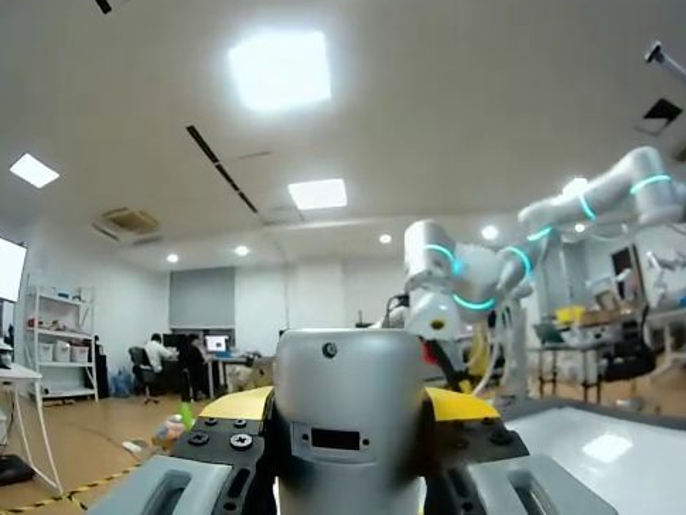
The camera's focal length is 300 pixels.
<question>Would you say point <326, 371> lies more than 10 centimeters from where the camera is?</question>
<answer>no</answer>
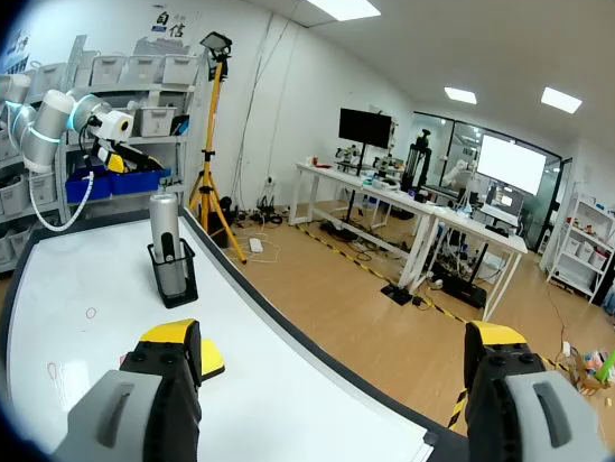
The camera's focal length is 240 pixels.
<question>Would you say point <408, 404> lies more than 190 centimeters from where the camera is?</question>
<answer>no</answer>
